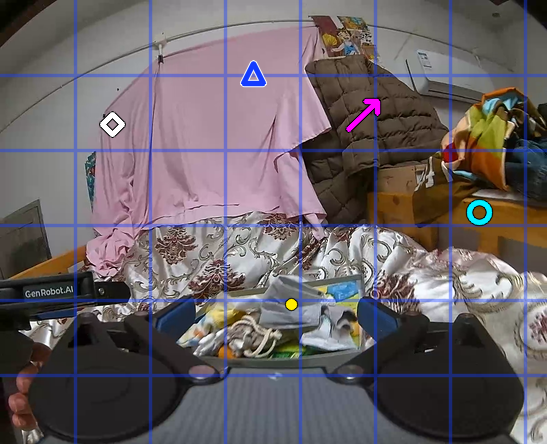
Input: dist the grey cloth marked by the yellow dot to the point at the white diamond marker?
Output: approx. 137.0 centimeters
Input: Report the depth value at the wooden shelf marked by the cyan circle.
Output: approx. 33.8 centimeters
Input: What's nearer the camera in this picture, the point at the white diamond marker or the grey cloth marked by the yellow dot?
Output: the grey cloth marked by the yellow dot
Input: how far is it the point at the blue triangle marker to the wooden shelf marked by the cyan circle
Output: approx. 119.3 centimeters
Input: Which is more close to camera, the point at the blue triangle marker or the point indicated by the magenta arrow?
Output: the point indicated by the magenta arrow
